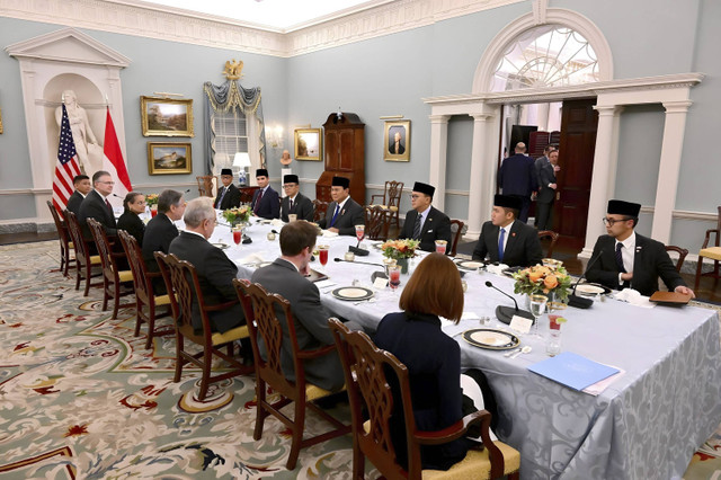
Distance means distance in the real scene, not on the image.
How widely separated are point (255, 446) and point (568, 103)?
7.40m

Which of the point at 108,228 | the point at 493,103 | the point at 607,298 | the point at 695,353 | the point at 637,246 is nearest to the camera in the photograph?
the point at 695,353

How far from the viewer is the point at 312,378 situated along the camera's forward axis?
2627 mm

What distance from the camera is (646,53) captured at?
6.57 m

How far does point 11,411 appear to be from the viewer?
3178mm

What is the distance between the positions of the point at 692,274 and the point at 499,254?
13.3 feet

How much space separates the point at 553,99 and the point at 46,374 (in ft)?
25.1

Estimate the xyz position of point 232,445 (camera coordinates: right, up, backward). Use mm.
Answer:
(-754, -1212, -2830)

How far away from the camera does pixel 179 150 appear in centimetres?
1120

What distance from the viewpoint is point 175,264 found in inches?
124

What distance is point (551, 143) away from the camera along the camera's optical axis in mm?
12430

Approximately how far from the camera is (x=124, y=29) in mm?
10109

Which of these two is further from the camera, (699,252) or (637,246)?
(699,252)

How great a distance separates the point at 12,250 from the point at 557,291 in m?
8.76

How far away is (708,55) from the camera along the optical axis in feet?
20.1

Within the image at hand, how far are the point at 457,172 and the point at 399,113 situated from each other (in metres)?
1.87

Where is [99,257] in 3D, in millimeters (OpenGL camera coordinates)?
(-3047, -204, -5609)

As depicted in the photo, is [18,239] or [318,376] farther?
[18,239]

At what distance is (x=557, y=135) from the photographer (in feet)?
40.5

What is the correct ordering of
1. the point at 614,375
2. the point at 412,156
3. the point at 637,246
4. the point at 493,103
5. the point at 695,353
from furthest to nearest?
the point at 412,156
the point at 493,103
the point at 637,246
the point at 695,353
the point at 614,375

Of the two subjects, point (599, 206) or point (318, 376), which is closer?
point (318, 376)

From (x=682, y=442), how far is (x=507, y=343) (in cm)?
113

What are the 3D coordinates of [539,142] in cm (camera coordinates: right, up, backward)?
(464, 253, -1247)
